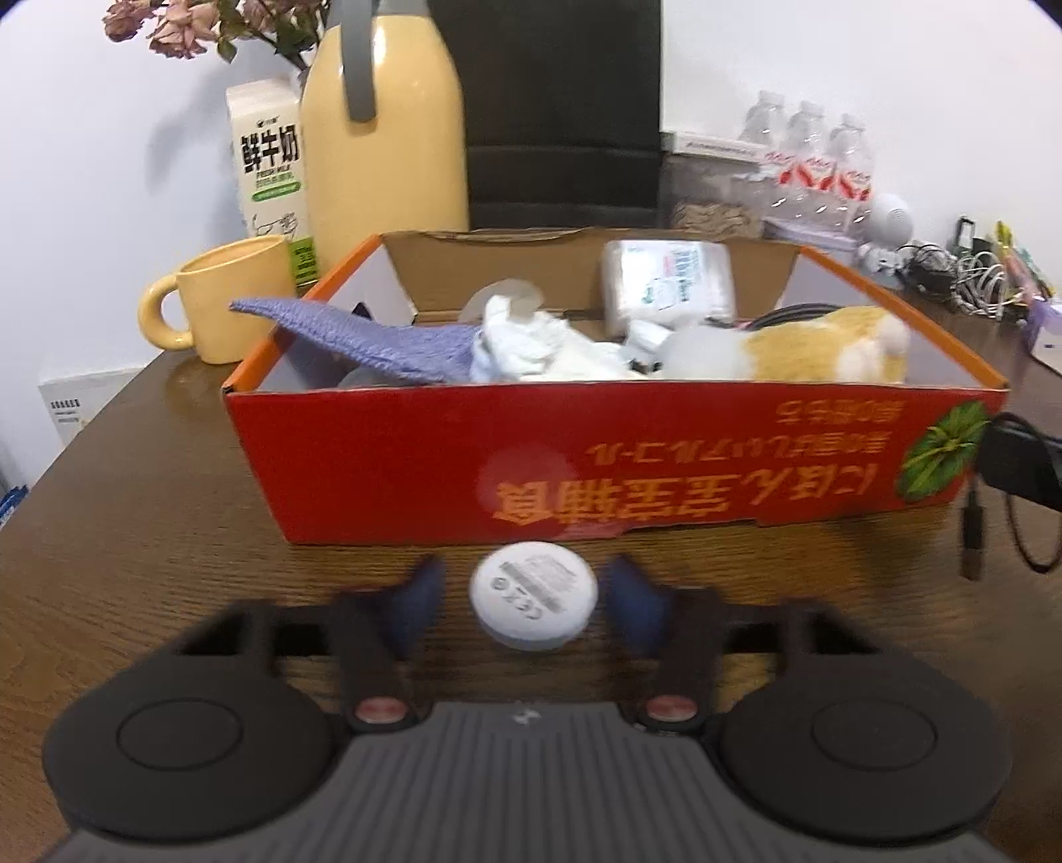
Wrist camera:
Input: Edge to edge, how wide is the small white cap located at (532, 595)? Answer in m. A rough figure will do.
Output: 0.04 meters
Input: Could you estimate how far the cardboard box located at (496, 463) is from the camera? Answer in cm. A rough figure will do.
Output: 16 centimeters
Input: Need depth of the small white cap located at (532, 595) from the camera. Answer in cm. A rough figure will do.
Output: 15 centimeters
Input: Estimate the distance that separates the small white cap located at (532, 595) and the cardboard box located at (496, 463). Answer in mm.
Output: 44 millimeters
